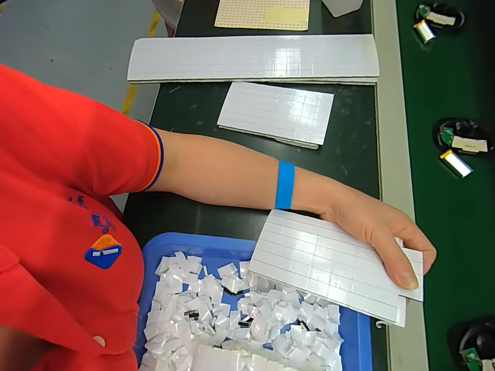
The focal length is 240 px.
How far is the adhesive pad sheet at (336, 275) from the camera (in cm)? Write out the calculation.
Edge pixels: (258, 238), (423, 294)
Real size: about 18.9 cm
Size in pixels = sqrt((423 - 258)^2 + (294 - 238)^2) = 174 px
Depth = focal length * real size / size in pixels = 240 * 18.9 / 174 = 26.1 cm
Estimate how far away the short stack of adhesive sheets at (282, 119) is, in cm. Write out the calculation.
Edge pixels: (224, 100), (328, 123)
Real size: about 16.4 cm
Size in pixels = sqrt((328 - 224)^2 + (123 - 100)^2) = 107 px
Depth = focal length * real size / size in pixels = 240 * 16.4 / 107 = 36.8 cm
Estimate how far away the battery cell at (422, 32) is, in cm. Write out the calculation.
Edge pixels: (417, 22), (430, 41)
Real size: about 4.0 cm
Size in pixels = sqrt((430 - 417)^2 + (41 - 22)^2) = 23 px
Depth = focal length * real size / size in pixels = 240 * 4.0 / 23 = 41.7 cm
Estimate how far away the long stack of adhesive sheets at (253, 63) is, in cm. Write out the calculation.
Edge pixels: (129, 59), (378, 59)
Real size: about 41.6 cm
Size in pixels = 378 - 129 = 249 px
Depth = focal length * real size / size in pixels = 240 * 41.6 / 249 = 40.1 cm
